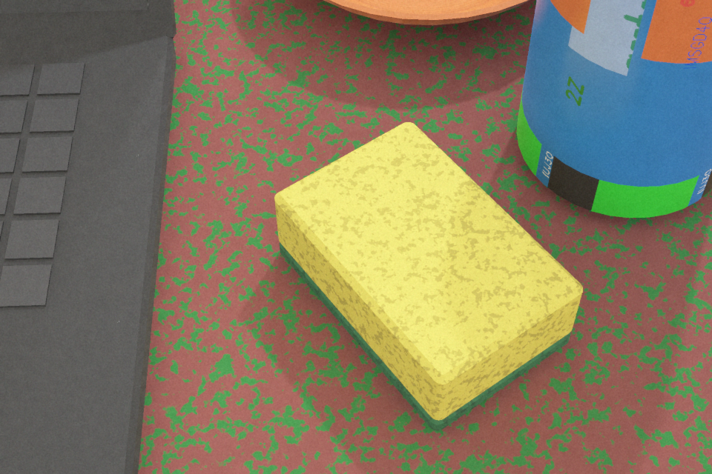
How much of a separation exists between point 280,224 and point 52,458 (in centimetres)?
10.3

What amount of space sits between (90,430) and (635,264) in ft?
0.619

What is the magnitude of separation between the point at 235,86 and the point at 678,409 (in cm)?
20.6

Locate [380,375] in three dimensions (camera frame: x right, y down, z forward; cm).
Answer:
(0.8, 4.4, 35.6)

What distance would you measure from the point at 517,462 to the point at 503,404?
0.020m

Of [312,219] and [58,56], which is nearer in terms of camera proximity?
[312,219]

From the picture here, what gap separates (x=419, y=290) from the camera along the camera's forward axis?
1.104 ft

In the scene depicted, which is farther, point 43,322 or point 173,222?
point 173,222

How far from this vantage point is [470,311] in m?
0.332

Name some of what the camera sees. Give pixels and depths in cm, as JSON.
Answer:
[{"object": "sponge", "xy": [426, 272], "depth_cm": 34.0}]

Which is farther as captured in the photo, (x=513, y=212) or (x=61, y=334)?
(x=513, y=212)

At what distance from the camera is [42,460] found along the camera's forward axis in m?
0.326

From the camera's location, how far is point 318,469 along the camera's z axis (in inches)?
13.24

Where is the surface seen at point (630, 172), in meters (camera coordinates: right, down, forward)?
(0.091, -0.021, 0.367)

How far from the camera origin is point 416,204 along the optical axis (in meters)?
0.357

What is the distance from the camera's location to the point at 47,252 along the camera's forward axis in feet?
1.214

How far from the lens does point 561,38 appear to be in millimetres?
345

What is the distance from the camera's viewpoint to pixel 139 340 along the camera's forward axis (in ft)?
1.150
